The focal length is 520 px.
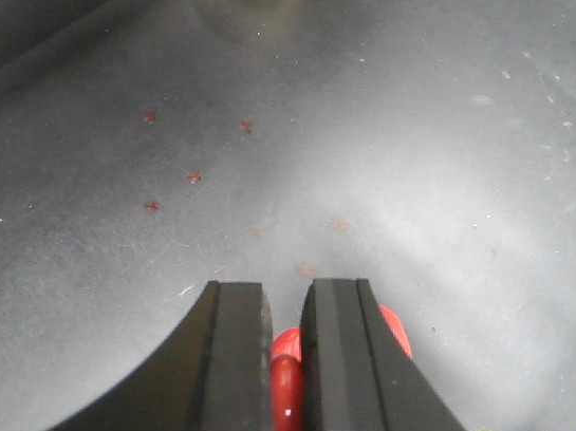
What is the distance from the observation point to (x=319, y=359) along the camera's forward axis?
0.09m

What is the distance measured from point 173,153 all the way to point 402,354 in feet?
1.43

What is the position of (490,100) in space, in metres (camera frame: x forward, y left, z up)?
(0.551, -0.216, 0.123)

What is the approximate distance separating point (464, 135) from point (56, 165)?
0.40m

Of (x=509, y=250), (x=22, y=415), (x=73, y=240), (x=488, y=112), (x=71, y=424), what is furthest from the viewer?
(x=488, y=112)

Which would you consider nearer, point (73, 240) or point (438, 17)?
point (73, 240)

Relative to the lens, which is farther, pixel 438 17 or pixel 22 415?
pixel 438 17

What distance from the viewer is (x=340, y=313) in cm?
10.1

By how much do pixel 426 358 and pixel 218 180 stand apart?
0.25 metres

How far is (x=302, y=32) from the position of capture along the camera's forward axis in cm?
55.1

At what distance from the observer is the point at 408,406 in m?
0.08

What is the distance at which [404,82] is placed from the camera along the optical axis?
547mm

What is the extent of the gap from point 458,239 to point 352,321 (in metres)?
0.44

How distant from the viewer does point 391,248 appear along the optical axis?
1.635 feet

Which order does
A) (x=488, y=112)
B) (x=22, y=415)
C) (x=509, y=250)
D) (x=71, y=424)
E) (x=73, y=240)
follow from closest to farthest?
(x=71, y=424), (x=22, y=415), (x=73, y=240), (x=509, y=250), (x=488, y=112)

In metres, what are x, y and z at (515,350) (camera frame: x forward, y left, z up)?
(0.486, -0.206, -0.122)

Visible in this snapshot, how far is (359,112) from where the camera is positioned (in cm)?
53.3

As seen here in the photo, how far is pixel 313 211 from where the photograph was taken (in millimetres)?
500

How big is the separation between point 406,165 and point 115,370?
0.33 meters

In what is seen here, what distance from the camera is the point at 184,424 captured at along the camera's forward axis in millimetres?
71

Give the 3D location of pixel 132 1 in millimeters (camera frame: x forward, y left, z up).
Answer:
(540, 165, 227)

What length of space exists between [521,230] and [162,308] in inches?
13.76

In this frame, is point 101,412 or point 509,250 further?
point 509,250
